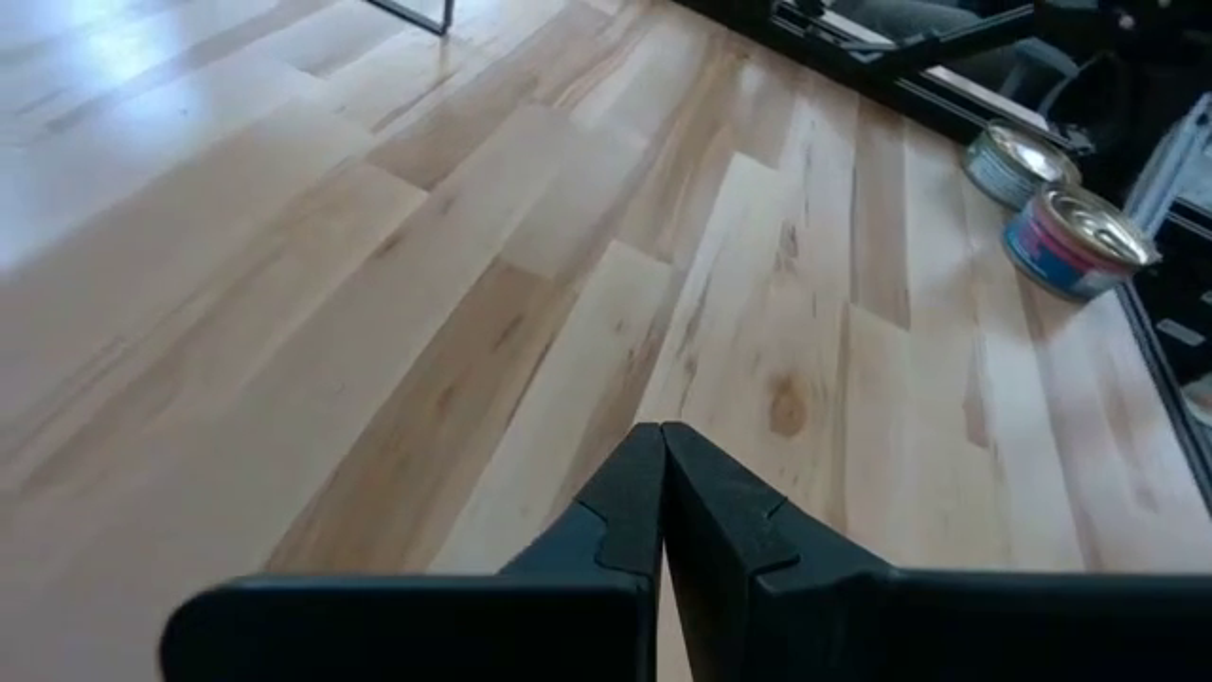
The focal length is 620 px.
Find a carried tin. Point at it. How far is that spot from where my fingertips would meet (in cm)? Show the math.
Where the fingertips would meet: at (666, 453), depth ≈ 11.0 cm
Carried tin: at (1080, 247), depth ≈ 41.2 cm
Forward = object depth - fingertip depth = 41.2 - 11.0 = 30.2 cm
Right of the fingertips ≈ 31.0 cm
Down from the fingertips ≈ -8.6 cm
Straight-line distance = √(forward² + right² + down²) = √(30.2² + 31.0² + (-8.6)²) = 44.1 cm
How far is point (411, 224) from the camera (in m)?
0.28
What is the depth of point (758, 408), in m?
0.28
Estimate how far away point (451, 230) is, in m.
0.29
